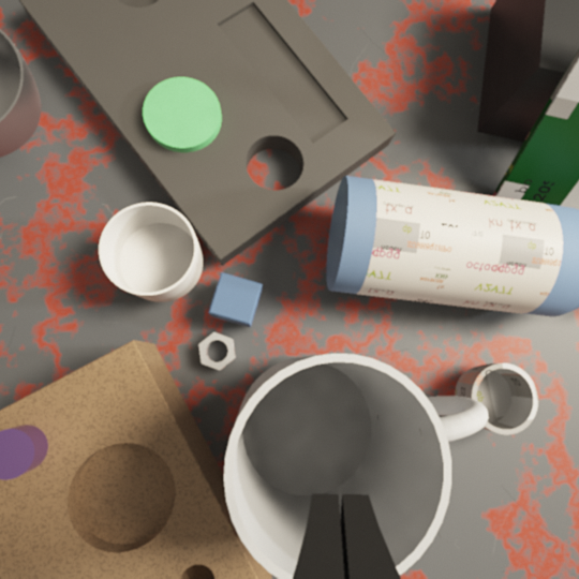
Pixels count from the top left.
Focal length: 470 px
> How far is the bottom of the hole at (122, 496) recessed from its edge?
1.0 centimeters.
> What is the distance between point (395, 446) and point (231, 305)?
11.5 centimeters.
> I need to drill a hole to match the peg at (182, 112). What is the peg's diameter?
4.5 centimeters.
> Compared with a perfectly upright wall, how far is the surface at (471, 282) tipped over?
43 deg.
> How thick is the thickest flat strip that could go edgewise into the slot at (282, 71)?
2.9 centimeters.
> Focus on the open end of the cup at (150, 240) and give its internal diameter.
4.8 centimeters.
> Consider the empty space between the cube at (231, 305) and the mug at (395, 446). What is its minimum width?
2.7 centimeters.
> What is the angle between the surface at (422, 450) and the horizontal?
90 deg.
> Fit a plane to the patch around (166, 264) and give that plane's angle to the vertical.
90 deg.
